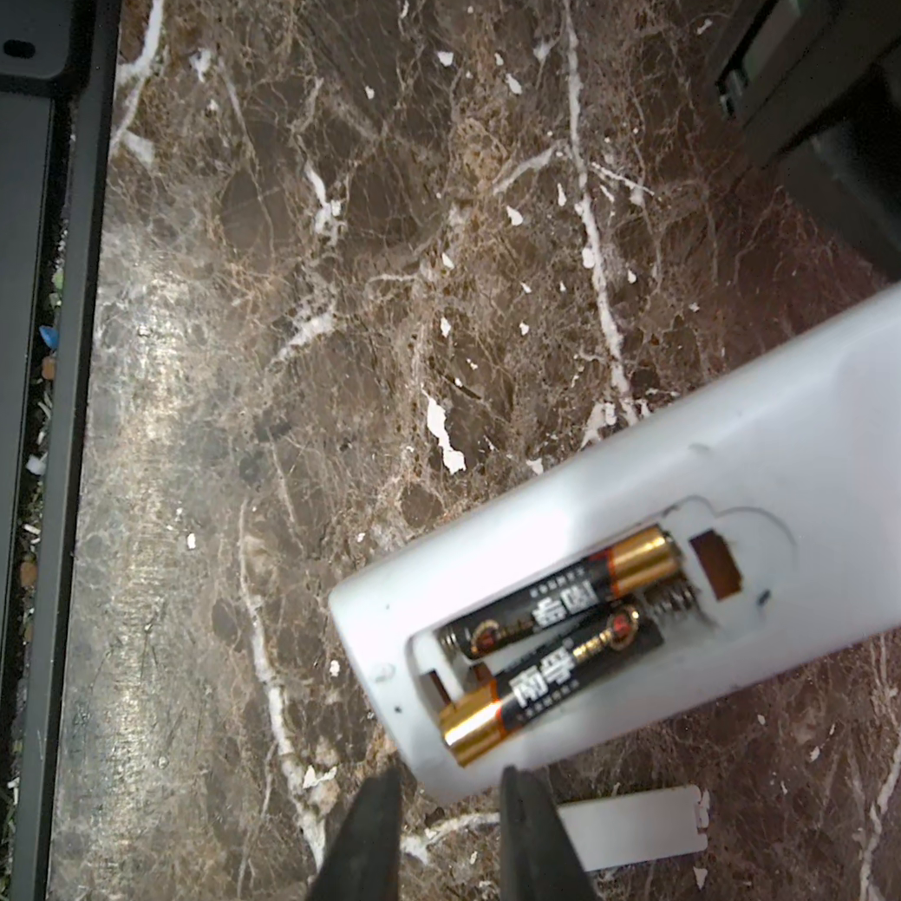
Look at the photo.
A robot ignoring depth compares the image sizes of the battery at x=640, y=558 and the marble. Would it overestimate or underestimate the true size of the battery at x=640, y=558 relative to the marble?
a. underestimate
b. overestimate
b.
If the image is given a quarter turn clockwise, would the marble end up below or above the battery at x=640, y=558?
a. below
b. above
b.
Sharing only one half of the picture, right or left, which half would mostly show the battery at x=640, y=558?
a. right
b. left
a.
With y measured upward from the image's bottom edge, is the y of the marble greater than the y of the battery at x=640, y=558?
a. no
b. yes
b.
If you spun the picture half a turn, which of the marble or the battery at x=640, y=558 would sit lower in the frame?
a. the battery
b. the marble
b.
